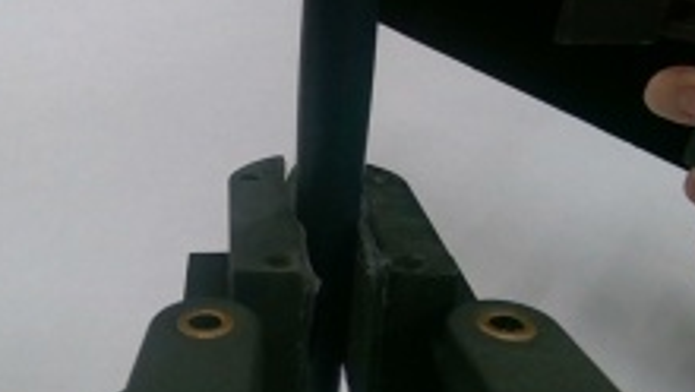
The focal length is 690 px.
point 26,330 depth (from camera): 0.22 metres
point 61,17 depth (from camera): 0.41 metres
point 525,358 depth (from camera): 0.07 metres
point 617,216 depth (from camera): 0.42 metres
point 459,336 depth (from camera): 0.08 metres
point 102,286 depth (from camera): 0.25 metres
